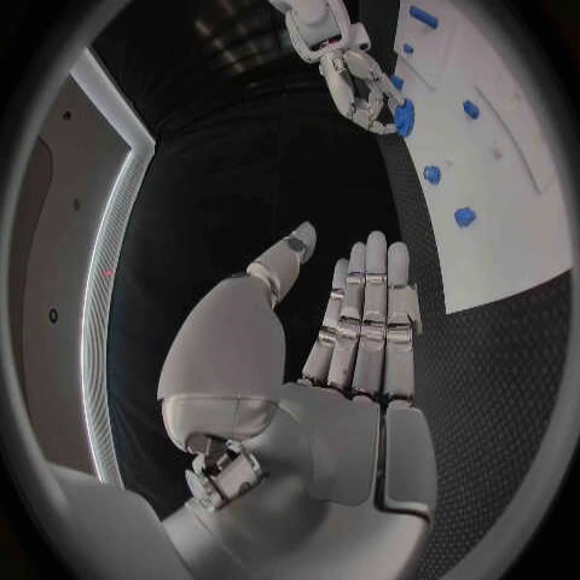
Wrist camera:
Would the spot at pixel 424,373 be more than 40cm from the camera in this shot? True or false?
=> false
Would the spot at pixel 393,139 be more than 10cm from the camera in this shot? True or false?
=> true
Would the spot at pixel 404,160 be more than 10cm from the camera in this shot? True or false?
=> true
